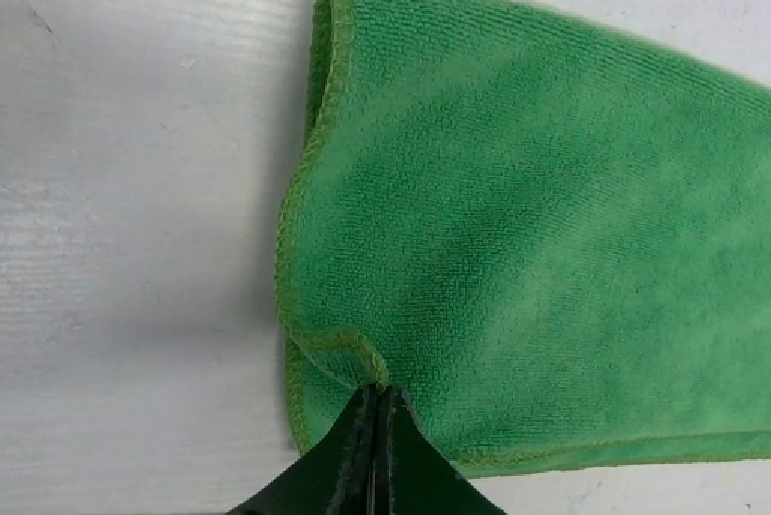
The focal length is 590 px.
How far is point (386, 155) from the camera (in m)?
0.16
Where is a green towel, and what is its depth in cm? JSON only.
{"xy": [608, 249], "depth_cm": 20.4}
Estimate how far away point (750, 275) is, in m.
0.24
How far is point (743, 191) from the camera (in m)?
0.22
